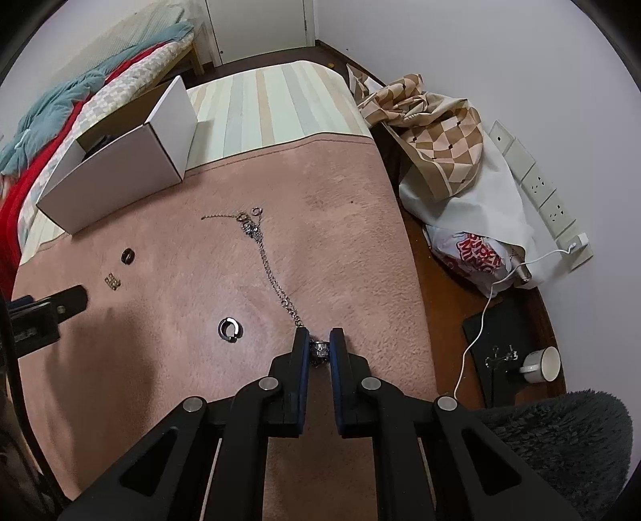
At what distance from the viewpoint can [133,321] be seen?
0.456 ft

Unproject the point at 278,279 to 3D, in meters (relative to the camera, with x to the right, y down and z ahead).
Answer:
(-0.024, 0.005, 0.148)

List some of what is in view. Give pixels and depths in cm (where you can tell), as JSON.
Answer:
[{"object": "pink blanket", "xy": [339, 225], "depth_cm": 16.3}, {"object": "dark ring", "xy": [127, 257]}, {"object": "chain", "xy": [269, 272]}, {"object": "white box", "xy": [120, 180], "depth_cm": 15.9}, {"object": "open silver ring", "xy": [228, 329]}]

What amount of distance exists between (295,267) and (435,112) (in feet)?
2.08

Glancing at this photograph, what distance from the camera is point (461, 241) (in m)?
0.50

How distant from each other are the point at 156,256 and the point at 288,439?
6.16 inches

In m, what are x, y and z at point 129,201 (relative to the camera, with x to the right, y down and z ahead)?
(-0.187, -0.070, 0.184)

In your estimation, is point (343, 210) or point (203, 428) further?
point (343, 210)

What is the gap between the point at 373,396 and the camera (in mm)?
69

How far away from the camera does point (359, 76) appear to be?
2.223 ft

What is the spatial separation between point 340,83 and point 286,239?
0.25m

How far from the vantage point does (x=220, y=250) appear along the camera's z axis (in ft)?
0.52

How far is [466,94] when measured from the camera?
52.4 cm

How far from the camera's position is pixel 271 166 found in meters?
0.19

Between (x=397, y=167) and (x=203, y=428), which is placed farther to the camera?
(x=397, y=167)

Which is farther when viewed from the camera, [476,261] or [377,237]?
[476,261]

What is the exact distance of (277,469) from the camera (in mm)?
102

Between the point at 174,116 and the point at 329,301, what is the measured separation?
218 millimetres
